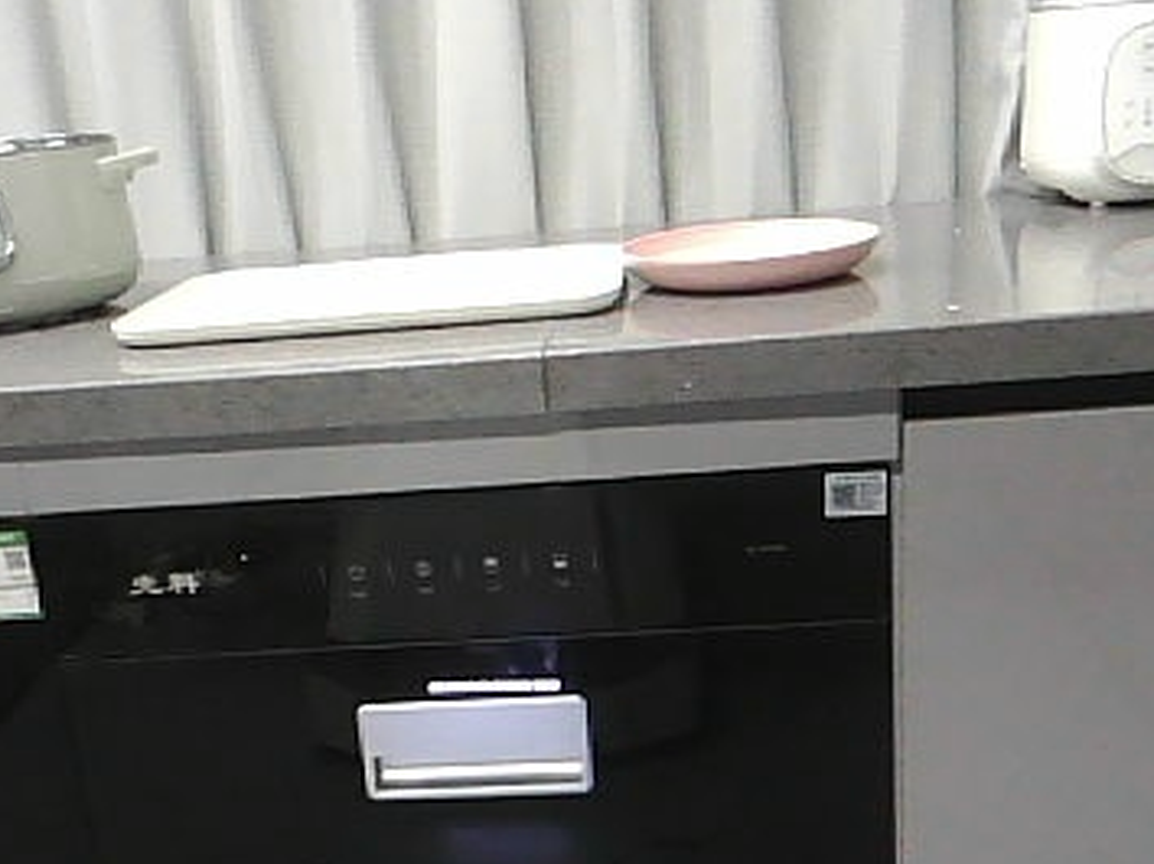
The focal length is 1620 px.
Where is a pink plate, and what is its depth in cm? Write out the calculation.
Position in the image: (770, 265)
Endpoints: (631, 265), (872, 245)
Apparent span = sqrt((872 - 631)^2 + (265 - 245)^2) = 242 px
Physical span ≈ 17.3 cm
Distance from the camera = focal length * physical span / apparent span = 1620 * 17.3 / 242 = 115.8 cm
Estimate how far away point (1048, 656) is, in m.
1.090
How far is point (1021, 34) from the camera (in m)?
1.517
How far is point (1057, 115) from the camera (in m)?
1.404
